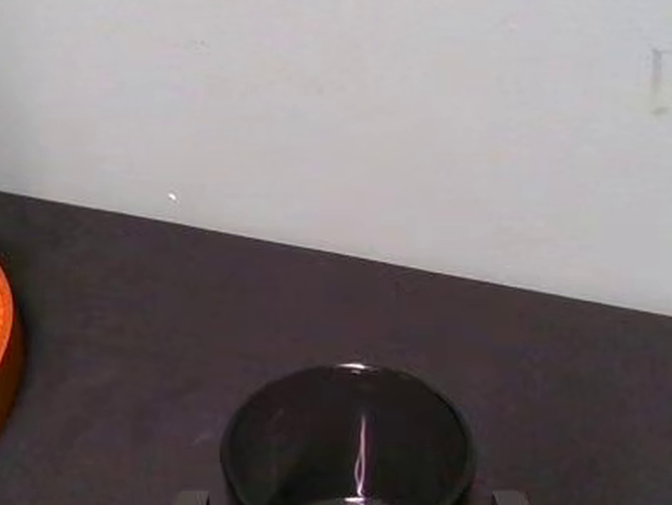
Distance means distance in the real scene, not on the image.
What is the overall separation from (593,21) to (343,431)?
21.0 cm

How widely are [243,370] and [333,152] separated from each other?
0.133 metres

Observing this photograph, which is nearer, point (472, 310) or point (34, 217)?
point (472, 310)

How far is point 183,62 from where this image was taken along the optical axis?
0.391 metres

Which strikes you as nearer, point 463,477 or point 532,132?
point 463,477

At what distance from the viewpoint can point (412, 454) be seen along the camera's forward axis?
196mm

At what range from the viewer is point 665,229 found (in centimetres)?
32.6

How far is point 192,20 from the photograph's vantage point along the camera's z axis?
37.7cm

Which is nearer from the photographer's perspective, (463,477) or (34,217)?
(463,477)

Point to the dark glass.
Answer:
(350, 453)

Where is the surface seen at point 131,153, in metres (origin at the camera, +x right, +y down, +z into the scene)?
(-0.128, -0.061, 0.435)

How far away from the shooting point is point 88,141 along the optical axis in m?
0.445

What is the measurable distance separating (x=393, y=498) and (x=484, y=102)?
0.654 ft

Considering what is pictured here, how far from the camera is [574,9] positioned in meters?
0.303

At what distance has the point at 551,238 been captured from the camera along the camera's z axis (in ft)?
1.147

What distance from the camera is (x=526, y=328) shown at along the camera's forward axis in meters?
0.332

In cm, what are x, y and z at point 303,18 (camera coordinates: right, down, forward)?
(-1.6, -11.5, 35.1)
